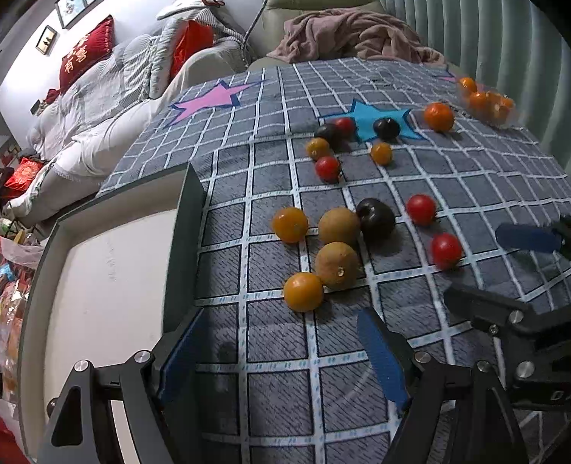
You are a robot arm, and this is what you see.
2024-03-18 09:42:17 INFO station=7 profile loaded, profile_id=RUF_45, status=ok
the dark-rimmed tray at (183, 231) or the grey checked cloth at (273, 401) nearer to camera The grey checked cloth is closer.
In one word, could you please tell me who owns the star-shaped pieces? Unknown
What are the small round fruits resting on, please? A dark checked cloth
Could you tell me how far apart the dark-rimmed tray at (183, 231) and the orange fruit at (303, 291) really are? Straight line: 88 millimeters.
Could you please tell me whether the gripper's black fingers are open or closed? The gripper's fingers are open.
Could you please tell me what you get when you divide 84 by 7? Dividing 84 by 7 gives 12.
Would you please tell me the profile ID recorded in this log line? The profile ID in the log line is RUF_45.
